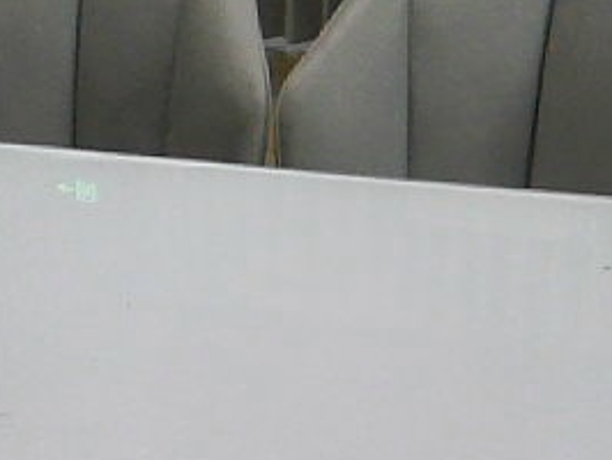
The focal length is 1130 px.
Point column 592, row 83 lies at roughly 1.130 m from the camera.
The distance separating point column 346, row 244 and point column 592, row 83 is roughly 0.452 m.
Taking point column 590, row 396 as the reference, point column 470, row 226 is farther away by 0.209 m.
From the lens, point column 320, row 221 is about 0.826 m away.
